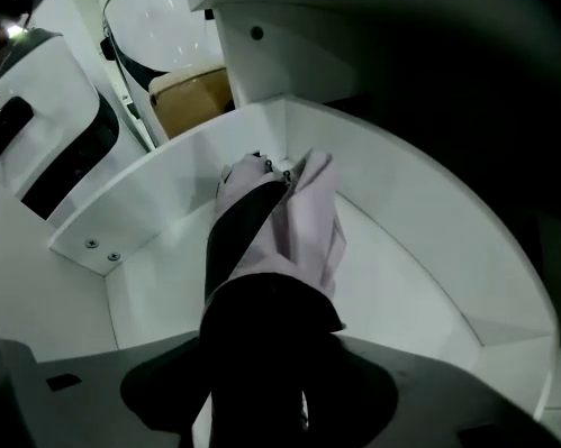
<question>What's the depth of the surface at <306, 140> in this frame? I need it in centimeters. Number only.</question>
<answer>20.6</answer>
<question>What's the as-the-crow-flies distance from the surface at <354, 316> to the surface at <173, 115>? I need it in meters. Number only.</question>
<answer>0.384</answer>
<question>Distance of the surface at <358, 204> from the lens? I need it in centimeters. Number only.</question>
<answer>19.1</answer>
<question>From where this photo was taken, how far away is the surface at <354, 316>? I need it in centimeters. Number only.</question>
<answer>14.1</answer>
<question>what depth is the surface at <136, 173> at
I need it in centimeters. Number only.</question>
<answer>13.8</answer>
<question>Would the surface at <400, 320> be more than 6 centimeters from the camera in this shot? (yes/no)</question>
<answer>yes</answer>
